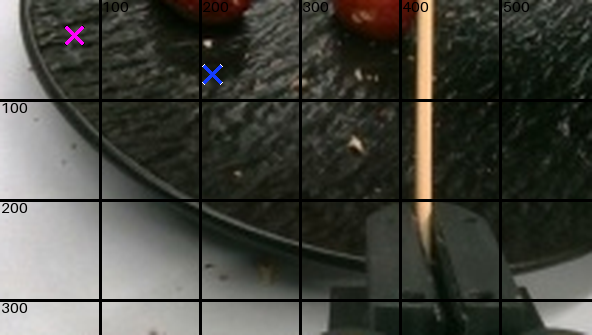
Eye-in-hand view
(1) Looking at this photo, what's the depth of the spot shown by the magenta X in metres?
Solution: 0.176
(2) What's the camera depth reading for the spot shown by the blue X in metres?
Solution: 0.188
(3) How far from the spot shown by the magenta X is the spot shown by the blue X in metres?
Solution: 0.038
